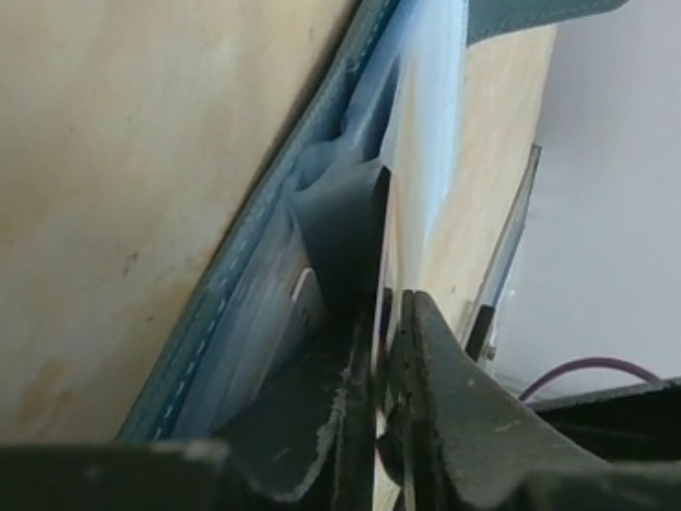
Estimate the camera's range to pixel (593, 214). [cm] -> 72.9 cm
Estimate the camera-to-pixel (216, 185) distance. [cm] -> 10.1 cm
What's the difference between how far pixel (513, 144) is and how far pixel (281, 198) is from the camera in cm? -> 36.6 cm
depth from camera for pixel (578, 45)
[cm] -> 64.3 cm
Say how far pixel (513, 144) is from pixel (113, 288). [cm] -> 42.2 cm
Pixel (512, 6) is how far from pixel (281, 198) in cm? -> 10.5 cm
